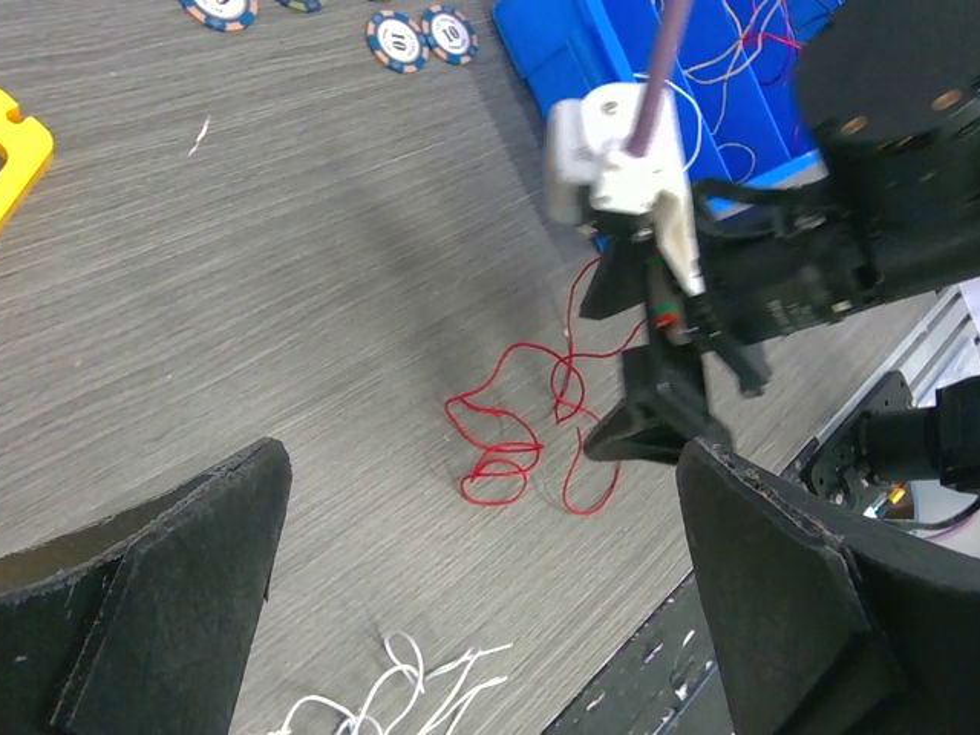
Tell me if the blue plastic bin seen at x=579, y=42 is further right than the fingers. yes
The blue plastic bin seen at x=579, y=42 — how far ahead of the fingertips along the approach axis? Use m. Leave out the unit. 0.329
